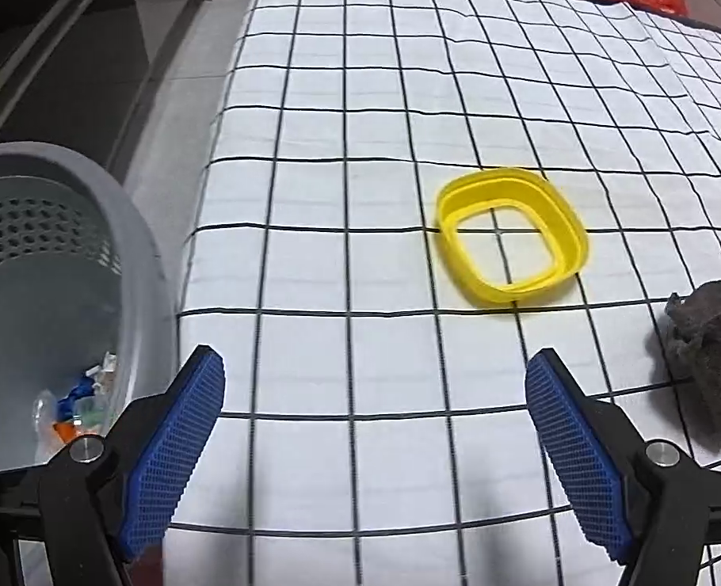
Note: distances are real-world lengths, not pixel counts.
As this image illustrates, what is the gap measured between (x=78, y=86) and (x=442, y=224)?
0.629 metres

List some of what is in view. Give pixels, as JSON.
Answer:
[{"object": "yellow ring-shaped dish", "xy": [512, 245]}]

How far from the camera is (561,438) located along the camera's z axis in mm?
95

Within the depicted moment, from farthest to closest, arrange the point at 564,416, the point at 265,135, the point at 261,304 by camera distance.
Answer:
the point at 265,135 → the point at 261,304 → the point at 564,416

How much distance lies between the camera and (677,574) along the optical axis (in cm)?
4.9

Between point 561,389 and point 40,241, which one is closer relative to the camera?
point 561,389

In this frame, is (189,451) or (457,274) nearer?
(189,451)

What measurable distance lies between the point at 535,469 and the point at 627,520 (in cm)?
12.7

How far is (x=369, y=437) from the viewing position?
0.619 ft

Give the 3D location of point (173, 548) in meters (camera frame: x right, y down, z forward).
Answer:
(-0.071, 0.100, 0.159)

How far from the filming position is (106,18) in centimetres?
62.1

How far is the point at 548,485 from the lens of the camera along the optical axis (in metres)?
0.180

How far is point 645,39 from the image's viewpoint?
0.373 meters

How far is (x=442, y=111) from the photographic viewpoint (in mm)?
293

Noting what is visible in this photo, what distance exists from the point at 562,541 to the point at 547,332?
9.8 centimetres

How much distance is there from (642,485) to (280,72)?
0.317 meters

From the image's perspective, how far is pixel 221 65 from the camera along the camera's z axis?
3.282 ft

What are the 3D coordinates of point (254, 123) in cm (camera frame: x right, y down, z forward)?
(-6.5, -10.1, 27.6)
